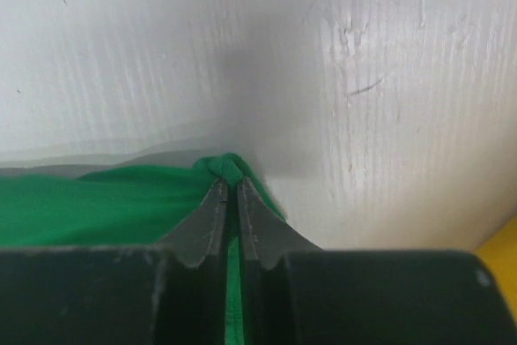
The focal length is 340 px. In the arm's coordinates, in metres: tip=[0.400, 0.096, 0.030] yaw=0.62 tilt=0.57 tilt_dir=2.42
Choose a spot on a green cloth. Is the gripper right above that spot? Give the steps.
Green cloth: at (132, 205)
Going straight down, the gripper lands at: (237, 171)
Gap right in the picture ~ -0.052 m
Gap up in the picture ~ -0.017 m
Picture right, in the arm's axes = (cos(yaw), sin(yaw)) = (cos(0.62), sin(0.62)) = (0.814, 0.581)
Picture up, in the arm's axes = (-sin(yaw), cos(yaw)) = (-0.581, 0.814)
Move = gap right * picture right + gap up * picture up = -0.052 * (0.814, 0.581) + (-0.017) * (-0.581, 0.814) = (-0.032, -0.044) m
Target = tip + move = (0.400, 0.096) + (-0.032, -0.044) = (0.368, 0.052) m
Distance to move = sqrt((-0.032)**2 + (-0.044)**2) = 0.054 m
Lined up (within 0.02 m)? 0.054 >= 0.02, so no
